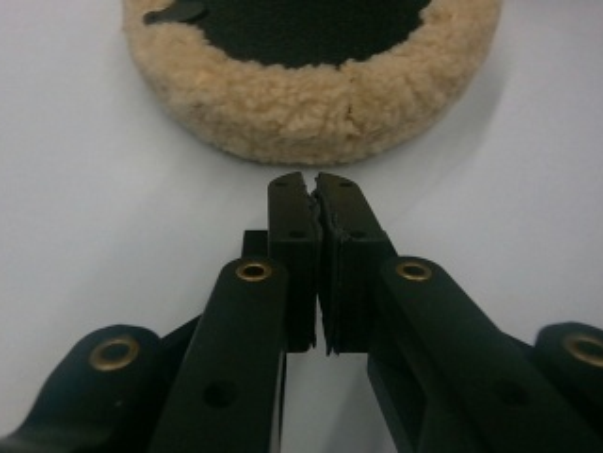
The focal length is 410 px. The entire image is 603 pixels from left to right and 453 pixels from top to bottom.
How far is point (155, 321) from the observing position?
4.48 inches

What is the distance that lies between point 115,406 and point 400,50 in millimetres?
118

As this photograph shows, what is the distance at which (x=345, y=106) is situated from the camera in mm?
119

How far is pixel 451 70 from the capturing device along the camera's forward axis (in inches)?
4.87

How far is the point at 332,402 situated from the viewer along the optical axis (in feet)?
0.344

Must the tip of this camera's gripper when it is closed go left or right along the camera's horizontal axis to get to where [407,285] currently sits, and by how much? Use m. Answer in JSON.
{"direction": "right", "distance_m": 0.018}

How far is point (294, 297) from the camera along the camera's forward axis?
0.269 ft

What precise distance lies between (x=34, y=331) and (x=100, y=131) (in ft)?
0.239

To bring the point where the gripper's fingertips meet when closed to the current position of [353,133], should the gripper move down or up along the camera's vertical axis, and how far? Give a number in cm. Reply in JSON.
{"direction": "up", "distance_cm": 2.3}

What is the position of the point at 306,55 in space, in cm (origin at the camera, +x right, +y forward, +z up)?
(0.1, 12.5, 5.2)

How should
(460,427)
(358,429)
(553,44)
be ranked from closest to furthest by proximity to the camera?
1. (460,427)
2. (358,429)
3. (553,44)

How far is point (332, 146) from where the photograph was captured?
0.410 ft

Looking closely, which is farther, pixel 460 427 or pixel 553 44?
pixel 553 44

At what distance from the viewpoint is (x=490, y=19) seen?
12.4 centimetres

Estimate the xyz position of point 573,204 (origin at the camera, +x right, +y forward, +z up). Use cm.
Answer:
(8.6, 13.2, 0.7)

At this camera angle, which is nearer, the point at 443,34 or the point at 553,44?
the point at 443,34

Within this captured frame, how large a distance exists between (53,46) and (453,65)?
15.9 centimetres

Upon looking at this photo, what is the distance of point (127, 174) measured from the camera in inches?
5.40

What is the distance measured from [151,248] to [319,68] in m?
0.074

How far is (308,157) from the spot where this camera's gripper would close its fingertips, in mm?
28

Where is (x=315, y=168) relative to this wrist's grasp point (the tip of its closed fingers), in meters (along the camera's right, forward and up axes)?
(0.004, 0.028, 0.014)

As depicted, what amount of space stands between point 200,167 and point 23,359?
77 millimetres

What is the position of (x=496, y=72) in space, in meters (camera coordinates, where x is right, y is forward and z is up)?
(0.075, 0.160, 0.059)

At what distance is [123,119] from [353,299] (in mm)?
114

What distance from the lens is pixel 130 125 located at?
0.483ft

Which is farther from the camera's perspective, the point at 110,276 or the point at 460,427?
the point at 110,276

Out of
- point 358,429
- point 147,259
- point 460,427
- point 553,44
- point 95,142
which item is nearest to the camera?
point 460,427
